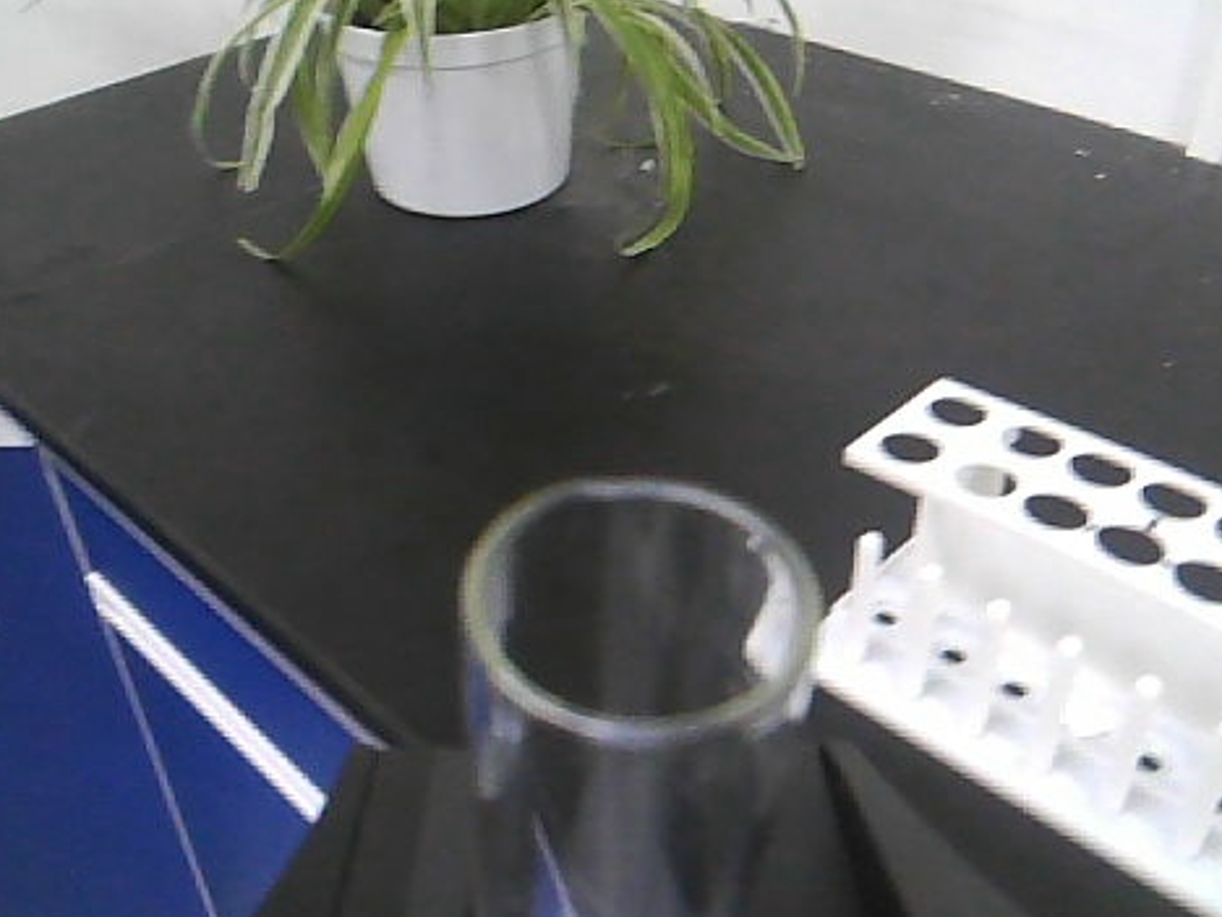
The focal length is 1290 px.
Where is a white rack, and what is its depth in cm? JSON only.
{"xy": [1105, 633], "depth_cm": 47.2}
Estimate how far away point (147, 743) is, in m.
1.062
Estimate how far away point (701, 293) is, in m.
0.794
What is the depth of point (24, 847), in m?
1.165
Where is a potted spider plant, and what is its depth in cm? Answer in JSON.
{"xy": [416, 37], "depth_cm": 71.0}
